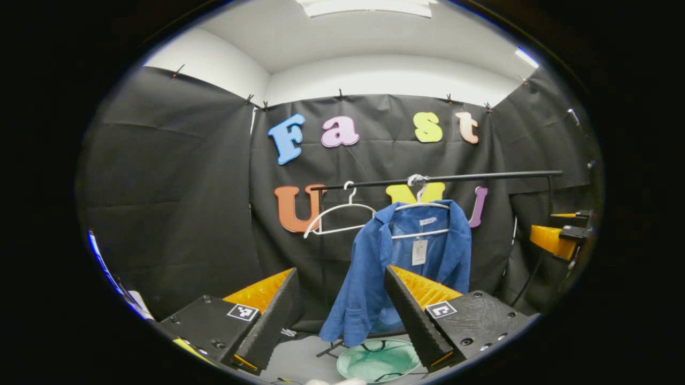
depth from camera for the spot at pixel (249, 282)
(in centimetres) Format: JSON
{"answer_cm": 80}
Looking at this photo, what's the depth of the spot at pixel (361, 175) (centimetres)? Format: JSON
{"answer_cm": 89}
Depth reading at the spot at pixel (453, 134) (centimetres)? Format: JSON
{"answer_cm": 79}
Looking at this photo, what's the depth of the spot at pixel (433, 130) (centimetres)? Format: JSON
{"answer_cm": 83}
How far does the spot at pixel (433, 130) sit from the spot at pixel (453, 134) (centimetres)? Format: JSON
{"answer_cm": 13}
